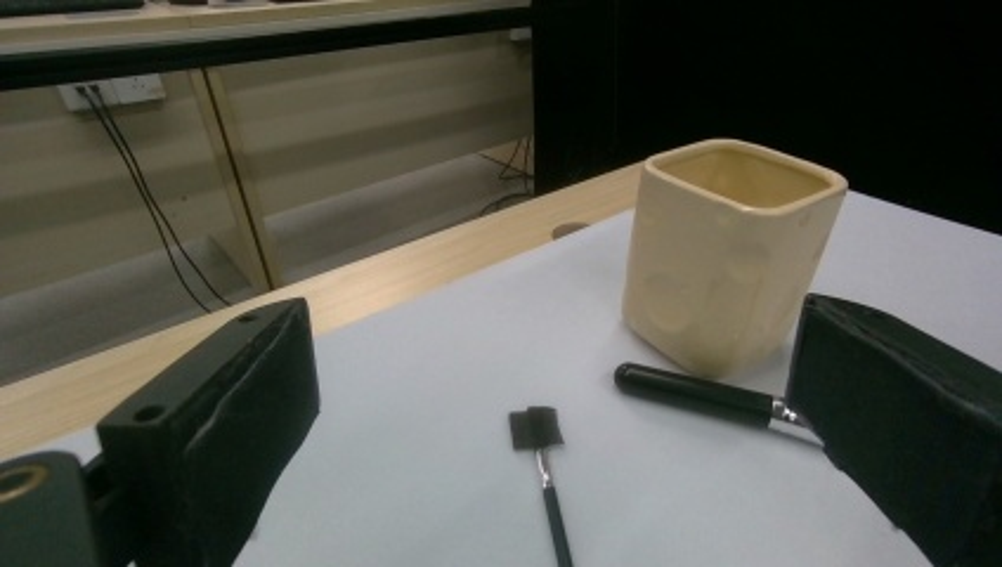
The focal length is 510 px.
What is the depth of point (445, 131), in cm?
160.7
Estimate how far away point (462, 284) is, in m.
0.369
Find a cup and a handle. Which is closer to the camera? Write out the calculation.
Cup: at (731, 296), depth ~ 25.1 cm
Handle: at (561, 546), depth ~ 21.1 cm
Depths: 21.1 < 25.1
Closer to the camera: handle
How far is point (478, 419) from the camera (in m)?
0.268
